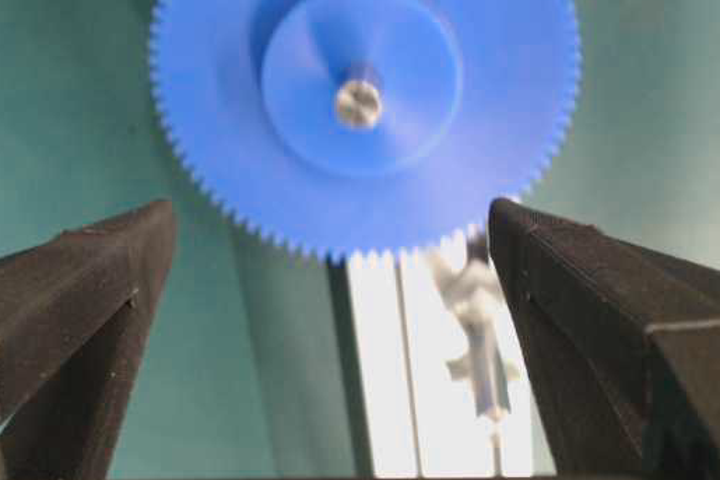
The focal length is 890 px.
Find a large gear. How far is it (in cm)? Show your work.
Location: (365, 56)
Opposite edges: (153, 81), (576, 24)
Apparent size = sqrt((576 - 153)^2 + (81 - 24)^2) = 427 px
True size ≈ 12.2 cm
Depth = focal length * true size / apparent size = 890 * 12.2 / 427 = 25.4 cm
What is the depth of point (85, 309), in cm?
12.4
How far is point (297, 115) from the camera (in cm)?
24.8
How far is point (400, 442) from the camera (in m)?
0.33
